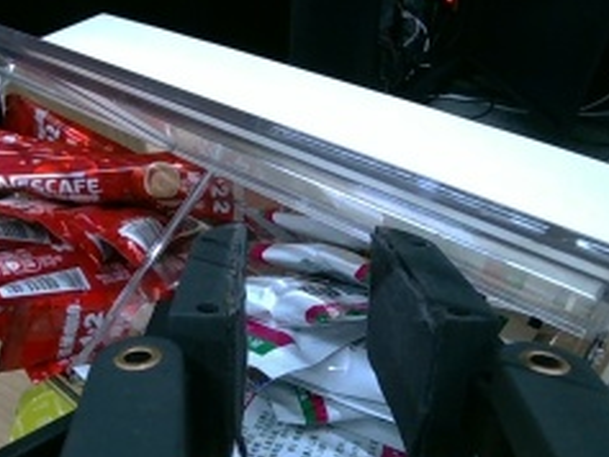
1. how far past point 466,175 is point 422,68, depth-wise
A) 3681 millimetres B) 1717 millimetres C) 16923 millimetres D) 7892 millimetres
B)
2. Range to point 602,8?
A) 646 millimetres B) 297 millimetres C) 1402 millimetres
C)
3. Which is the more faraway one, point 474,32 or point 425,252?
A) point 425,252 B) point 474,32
B)
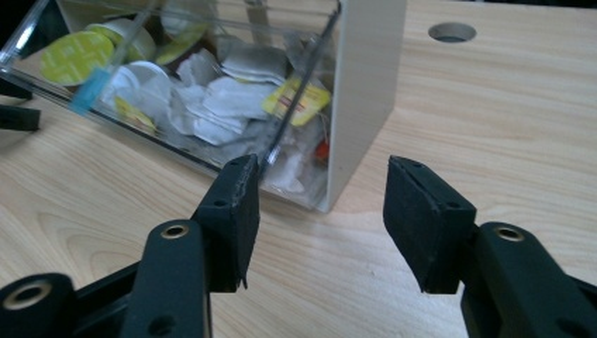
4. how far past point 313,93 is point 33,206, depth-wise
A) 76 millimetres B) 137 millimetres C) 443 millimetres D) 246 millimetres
A)
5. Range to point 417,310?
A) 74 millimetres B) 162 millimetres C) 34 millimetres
B)
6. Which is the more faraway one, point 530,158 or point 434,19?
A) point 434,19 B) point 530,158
A)
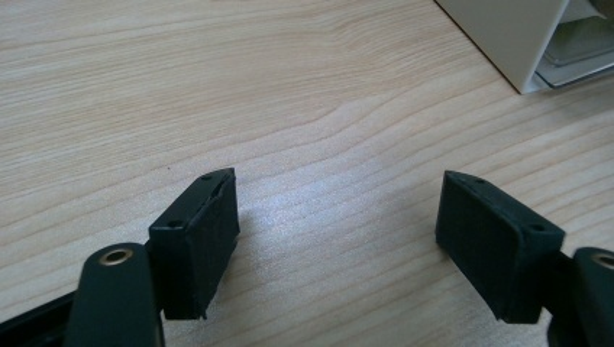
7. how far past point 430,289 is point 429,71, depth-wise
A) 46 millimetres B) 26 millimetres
A)
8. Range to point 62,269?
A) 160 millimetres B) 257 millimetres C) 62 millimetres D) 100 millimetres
D)
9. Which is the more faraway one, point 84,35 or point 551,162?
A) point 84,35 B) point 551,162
A)
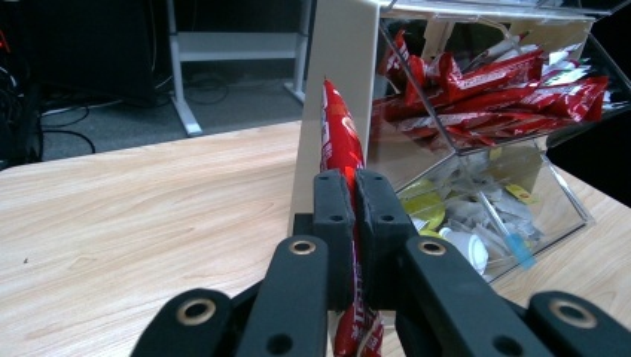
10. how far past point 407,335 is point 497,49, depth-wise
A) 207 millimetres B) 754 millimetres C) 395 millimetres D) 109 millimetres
A)
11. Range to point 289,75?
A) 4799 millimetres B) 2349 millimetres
B)
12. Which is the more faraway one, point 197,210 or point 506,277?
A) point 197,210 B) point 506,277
A)
